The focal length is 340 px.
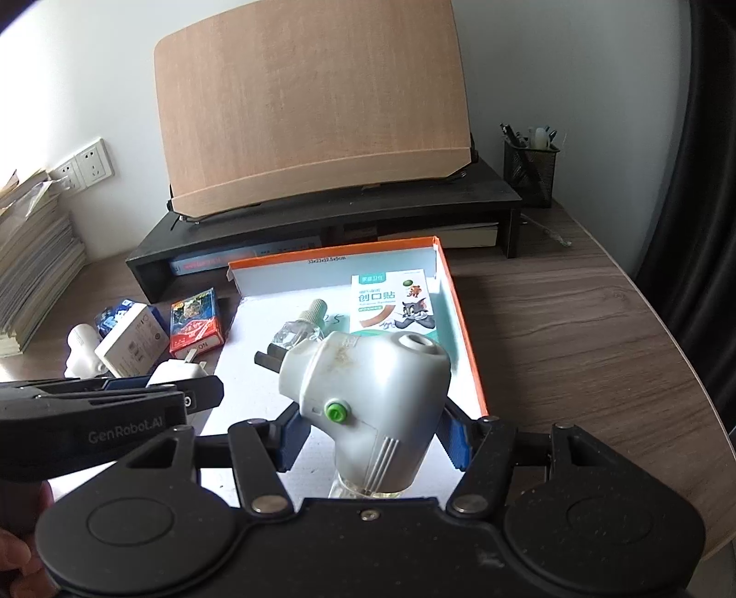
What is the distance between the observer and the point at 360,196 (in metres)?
0.369

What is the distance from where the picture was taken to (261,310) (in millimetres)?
361

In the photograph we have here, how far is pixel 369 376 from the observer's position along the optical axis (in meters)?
0.109

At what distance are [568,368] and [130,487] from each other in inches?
11.89

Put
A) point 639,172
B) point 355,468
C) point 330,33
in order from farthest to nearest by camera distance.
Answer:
point 639,172 → point 330,33 → point 355,468

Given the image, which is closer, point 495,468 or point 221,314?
point 495,468

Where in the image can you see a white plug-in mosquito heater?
(373,405)

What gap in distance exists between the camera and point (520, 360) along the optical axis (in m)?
0.273

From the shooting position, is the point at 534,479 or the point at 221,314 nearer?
the point at 534,479

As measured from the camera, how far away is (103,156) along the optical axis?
438 mm

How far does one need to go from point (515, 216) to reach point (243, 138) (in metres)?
0.332

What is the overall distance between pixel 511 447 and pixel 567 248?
398 mm

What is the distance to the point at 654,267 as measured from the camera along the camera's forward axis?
555 millimetres

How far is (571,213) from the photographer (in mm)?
558

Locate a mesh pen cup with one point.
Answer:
(528, 170)

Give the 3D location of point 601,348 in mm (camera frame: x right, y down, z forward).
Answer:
(216, 24, 266)

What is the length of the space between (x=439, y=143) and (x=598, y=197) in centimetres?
41.0

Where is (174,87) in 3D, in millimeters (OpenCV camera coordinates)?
(-254, -304, 311)

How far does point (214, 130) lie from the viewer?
0.345 metres
